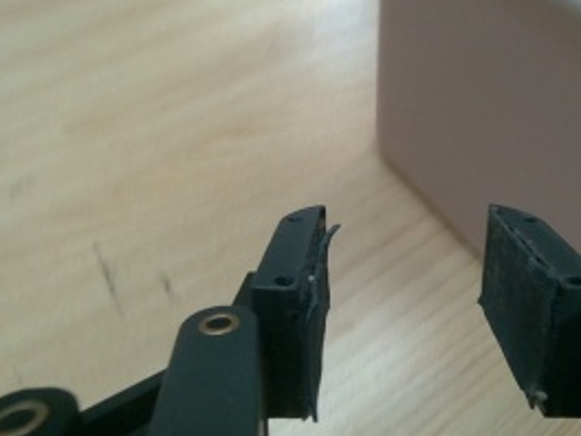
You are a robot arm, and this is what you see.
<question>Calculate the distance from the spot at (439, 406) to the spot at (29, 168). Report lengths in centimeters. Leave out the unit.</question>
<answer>22.8</answer>
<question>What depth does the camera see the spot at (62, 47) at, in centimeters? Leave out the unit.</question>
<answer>31.8</answer>
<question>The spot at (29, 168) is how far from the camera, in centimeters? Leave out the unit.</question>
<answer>26.2</answer>
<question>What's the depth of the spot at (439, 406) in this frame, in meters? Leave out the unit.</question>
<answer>0.177</answer>
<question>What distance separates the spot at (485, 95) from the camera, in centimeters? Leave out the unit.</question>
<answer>15.7</answer>
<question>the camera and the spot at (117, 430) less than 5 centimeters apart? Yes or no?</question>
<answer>No</answer>
